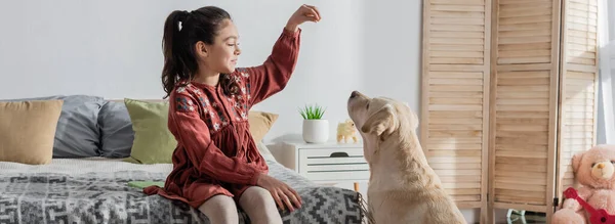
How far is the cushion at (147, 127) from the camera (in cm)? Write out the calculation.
Edges: (150, 101), (150, 164)
Physical size ≈ 27.5 cm
Size in pixels = 164 - 101 = 63 px
Focal length ≈ 670 px
Distance = focal length * physical size / size in pixels = 670 * 27.5 / 63 = 292.5 cm
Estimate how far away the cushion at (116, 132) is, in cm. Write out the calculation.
Edges: (115, 100), (117, 158)
Physical size ≈ 26.5 cm
Size in pixels = sqrt((117 - 115)^2 + (158 - 100)^2) = 58 px
Distance = focal length * physical size / size in pixels = 670 * 26.5 / 58 = 306.1 cm
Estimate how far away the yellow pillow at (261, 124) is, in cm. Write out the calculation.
Edges: (258, 110), (258, 143)
Physical size ≈ 15.8 cm
Size in pixels = 143 - 110 = 33 px
Distance = focal length * physical size / size in pixels = 670 * 15.8 / 33 = 320.8 cm
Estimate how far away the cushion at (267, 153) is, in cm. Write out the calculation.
Edges: (260, 141), (275, 161)
Physical size ≈ 11.5 cm
Size in pixels = sqrt((275 - 260)^2 + (161 - 141)^2) = 25 px
Distance = focal length * physical size / size in pixels = 670 * 11.5 / 25 = 308.2 cm
